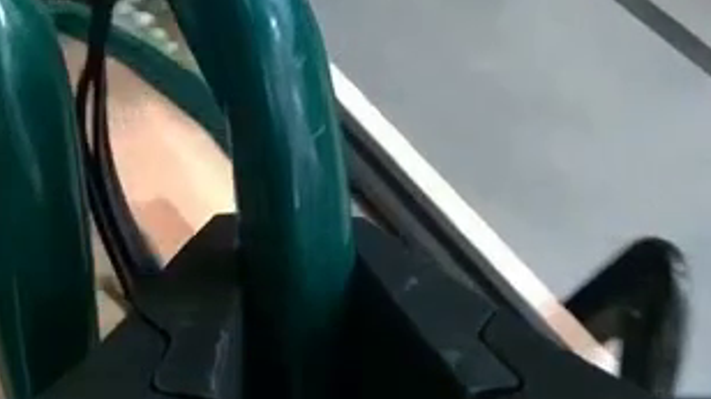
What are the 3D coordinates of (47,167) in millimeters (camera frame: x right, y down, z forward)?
(-39, -4, 90)

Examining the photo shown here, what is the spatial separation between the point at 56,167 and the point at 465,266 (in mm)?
253

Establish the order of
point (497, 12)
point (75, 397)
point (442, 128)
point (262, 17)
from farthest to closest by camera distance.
point (497, 12), point (442, 128), point (262, 17), point (75, 397)

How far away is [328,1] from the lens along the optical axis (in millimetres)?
1573

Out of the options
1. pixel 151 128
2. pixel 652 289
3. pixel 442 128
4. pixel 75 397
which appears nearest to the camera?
pixel 75 397

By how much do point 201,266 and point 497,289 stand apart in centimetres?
25.2

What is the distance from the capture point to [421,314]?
7.7cm

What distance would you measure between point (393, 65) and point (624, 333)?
1.249 metres

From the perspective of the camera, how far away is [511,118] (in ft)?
4.947

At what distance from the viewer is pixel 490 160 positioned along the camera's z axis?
4.752ft

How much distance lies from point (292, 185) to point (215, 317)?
0.059 feet

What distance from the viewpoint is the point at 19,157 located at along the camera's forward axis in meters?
0.089

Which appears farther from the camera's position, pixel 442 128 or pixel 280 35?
pixel 442 128

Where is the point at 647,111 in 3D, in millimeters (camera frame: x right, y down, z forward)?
(567, -179, 1583)

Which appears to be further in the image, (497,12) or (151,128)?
(497,12)

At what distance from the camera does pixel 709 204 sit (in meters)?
1.485

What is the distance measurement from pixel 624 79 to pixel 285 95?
1.648 meters

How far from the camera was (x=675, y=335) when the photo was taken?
0.292 meters

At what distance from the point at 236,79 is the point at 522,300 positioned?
0.258 metres

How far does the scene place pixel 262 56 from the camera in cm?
8.2

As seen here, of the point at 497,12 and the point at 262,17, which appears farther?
the point at 497,12

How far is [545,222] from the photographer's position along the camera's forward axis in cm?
139.7

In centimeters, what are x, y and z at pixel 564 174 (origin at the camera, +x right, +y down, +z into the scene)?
(37.5, -5.2, 146.4)
